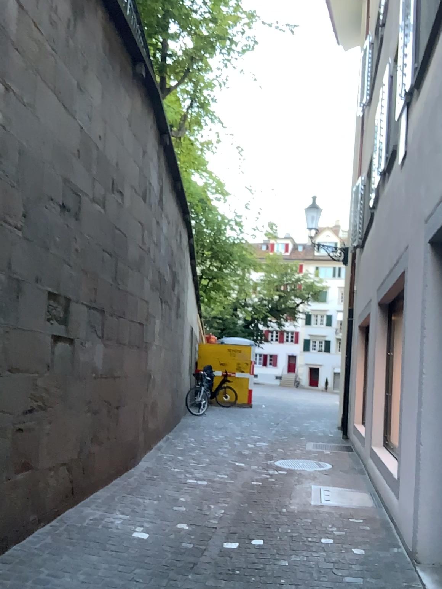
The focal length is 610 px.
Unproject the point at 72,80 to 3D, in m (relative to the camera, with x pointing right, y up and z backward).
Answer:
(-1.13, 1.63, -4.74)

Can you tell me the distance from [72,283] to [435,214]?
2.78m

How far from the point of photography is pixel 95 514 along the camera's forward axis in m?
4.59

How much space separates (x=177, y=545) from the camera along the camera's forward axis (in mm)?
4012

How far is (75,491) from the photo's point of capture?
4.91 m

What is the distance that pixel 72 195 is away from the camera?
4795 mm

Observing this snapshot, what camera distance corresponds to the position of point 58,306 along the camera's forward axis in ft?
15.0

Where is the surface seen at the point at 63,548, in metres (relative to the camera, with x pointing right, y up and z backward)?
(-0.97, -1.57, -3.75)

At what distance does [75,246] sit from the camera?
490 cm

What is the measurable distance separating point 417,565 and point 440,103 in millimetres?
2847

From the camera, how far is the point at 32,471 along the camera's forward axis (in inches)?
159

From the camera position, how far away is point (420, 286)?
13.5 ft

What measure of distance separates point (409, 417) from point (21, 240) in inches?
115

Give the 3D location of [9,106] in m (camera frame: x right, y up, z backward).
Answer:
(-1.29, 1.15, -3.80)

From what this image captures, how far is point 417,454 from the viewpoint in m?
3.98

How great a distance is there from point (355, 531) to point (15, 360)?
9.03 feet
